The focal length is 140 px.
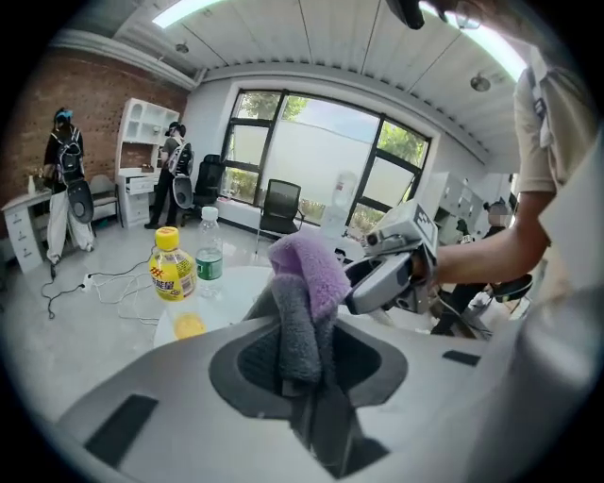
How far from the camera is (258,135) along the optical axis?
7.089 feet

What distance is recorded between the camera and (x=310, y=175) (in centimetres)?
231.2

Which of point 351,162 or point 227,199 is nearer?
point 351,162

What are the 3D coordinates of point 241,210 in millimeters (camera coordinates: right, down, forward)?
(-1094, -559, 2333)

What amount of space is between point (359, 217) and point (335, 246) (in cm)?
83.5

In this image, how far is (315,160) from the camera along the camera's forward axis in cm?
220.9

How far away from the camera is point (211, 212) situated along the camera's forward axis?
0.857 feet

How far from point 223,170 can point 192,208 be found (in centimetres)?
89.0

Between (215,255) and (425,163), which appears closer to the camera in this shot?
(215,255)

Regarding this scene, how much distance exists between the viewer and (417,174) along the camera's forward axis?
76.02 inches

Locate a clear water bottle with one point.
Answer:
(209, 254)

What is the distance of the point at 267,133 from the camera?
2.09 m

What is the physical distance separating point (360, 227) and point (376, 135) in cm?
161.9

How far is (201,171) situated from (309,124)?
2043mm

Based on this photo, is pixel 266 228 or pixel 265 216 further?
pixel 265 216

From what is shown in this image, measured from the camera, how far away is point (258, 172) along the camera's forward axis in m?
2.35

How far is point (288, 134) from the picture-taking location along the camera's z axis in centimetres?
209.9

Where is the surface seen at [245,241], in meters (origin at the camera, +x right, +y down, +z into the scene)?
(-0.909, -0.026, 2.137)
